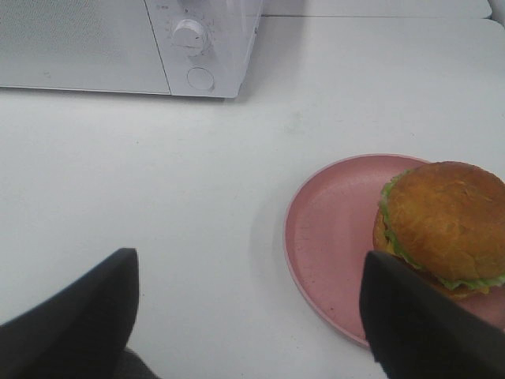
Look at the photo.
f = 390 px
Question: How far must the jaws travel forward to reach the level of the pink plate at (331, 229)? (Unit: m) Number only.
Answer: 0.25

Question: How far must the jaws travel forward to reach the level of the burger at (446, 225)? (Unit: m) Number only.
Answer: 0.15

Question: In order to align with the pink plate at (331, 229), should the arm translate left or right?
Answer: right

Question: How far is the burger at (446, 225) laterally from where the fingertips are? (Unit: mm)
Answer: 143 right

